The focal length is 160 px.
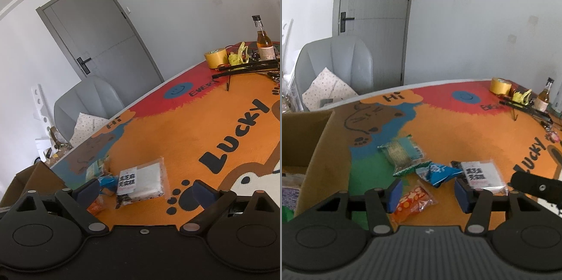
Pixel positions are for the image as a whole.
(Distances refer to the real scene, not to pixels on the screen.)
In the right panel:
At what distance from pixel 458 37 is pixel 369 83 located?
792 millimetres

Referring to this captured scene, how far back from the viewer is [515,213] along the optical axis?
0.206 ft

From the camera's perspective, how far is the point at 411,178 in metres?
0.228

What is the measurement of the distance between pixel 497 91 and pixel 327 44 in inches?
37.32

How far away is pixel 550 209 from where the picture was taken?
0.189 meters

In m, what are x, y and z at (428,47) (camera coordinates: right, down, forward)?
(0.058, -0.915, 1.402)

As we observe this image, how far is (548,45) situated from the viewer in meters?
0.548

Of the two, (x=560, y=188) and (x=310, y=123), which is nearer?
(x=560, y=188)

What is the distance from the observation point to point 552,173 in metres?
0.253

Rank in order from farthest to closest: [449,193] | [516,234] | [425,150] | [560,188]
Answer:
[425,150], [449,193], [560,188], [516,234]

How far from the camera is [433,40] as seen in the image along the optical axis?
4.293 feet

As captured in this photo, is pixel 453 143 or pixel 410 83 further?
pixel 410 83

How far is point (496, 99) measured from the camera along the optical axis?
49.6 cm

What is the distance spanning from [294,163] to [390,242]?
245 mm

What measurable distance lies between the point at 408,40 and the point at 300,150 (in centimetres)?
190.3

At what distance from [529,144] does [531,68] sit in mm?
679

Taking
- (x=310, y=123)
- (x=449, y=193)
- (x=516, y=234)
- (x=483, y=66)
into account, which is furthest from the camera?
(x=483, y=66)

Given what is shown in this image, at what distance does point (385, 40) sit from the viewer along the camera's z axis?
157.3 centimetres

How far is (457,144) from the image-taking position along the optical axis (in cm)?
29.6

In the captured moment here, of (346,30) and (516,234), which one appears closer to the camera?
(516,234)

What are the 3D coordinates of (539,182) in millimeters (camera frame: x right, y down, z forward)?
(106, 37, 112)

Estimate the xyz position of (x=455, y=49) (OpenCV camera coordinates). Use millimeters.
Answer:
(262, -744, 1147)

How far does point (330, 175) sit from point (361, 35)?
5.924 feet
